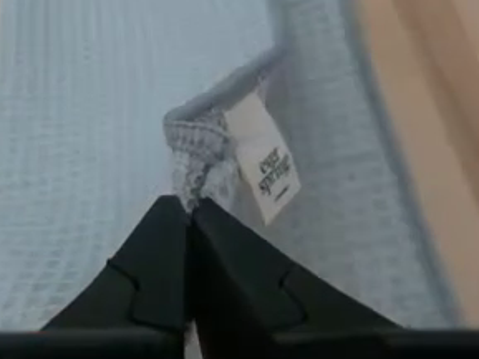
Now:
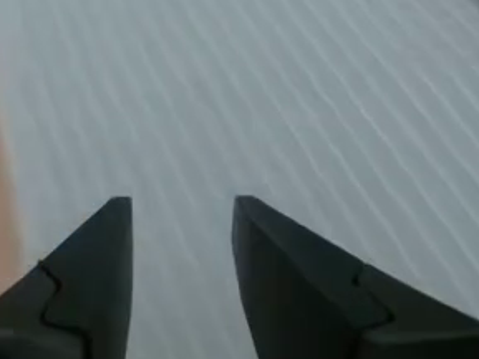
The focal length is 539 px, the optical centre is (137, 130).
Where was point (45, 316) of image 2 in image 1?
on the gripper
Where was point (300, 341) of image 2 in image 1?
on the gripper
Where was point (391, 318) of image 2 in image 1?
on the gripper
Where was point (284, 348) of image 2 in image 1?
on the gripper
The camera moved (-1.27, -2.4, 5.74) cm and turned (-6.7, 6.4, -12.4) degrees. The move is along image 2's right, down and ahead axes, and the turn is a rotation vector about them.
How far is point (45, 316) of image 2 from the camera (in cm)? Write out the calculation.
In image 1: it moves with the camera, so can't triangulate
Estimated depth ~ 6.0 cm
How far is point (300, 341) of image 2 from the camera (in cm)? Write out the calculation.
In image 1: it moves with the camera, so can't triangulate
Estimated depth ~ 7.4 cm
